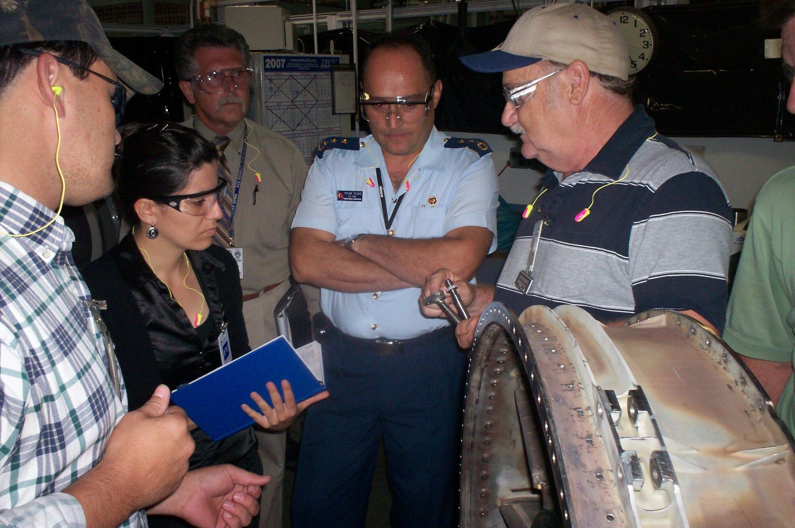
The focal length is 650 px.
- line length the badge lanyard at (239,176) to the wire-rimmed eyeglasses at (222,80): 24 centimetres
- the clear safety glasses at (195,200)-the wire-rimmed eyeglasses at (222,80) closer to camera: the clear safety glasses
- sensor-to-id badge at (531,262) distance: 95 centimetres
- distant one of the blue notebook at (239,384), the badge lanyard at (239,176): the badge lanyard
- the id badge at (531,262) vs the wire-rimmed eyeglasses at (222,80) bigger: the wire-rimmed eyeglasses
